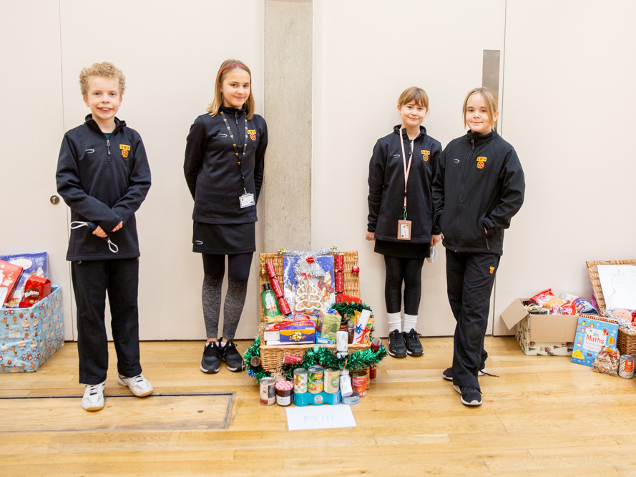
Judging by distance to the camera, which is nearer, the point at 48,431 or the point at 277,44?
the point at 48,431

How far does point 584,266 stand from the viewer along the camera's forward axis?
337cm

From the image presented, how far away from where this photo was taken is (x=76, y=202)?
223 cm

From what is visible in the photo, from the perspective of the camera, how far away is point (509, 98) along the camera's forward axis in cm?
318

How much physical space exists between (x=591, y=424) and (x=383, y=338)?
1348 millimetres

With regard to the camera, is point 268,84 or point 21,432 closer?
point 21,432

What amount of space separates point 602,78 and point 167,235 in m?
2.90

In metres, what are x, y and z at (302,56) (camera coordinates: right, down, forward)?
(-0.09, -1.06, 3.00)

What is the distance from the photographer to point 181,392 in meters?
2.56

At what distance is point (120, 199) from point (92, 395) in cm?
92

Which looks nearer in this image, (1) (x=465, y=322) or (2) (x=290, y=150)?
(1) (x=465, y=322)

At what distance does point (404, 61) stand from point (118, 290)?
6.85ft

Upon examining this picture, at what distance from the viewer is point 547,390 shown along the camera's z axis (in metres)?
2.59

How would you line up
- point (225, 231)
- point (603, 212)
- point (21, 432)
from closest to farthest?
point (21, 432)
point (225, 231)
point (603, 212)

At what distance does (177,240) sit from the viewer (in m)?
3.16

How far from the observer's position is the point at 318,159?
3155mm

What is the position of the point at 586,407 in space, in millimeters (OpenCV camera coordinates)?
(1280, 805, 2424)

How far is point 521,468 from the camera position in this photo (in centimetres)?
194

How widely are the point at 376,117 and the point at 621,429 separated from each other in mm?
2074

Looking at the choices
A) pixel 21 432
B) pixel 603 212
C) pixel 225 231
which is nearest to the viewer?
pixel 21 432

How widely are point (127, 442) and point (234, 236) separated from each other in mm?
1089

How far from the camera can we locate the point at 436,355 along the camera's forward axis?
305 centimetres

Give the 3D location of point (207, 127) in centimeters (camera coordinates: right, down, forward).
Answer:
(-57, -57, 264)
